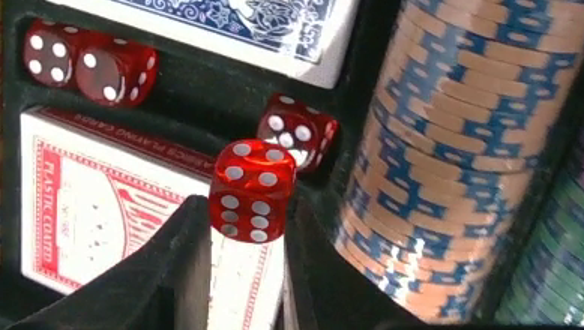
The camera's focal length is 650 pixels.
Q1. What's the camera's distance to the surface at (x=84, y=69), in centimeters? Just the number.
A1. 18.2

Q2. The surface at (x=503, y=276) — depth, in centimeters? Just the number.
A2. 16.2

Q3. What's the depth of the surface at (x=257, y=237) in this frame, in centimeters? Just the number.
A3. 15.4

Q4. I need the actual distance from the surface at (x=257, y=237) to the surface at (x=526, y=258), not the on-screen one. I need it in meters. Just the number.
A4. 0.063

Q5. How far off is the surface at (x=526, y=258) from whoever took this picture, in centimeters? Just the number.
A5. 15.4

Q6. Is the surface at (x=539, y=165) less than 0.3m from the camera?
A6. Yes

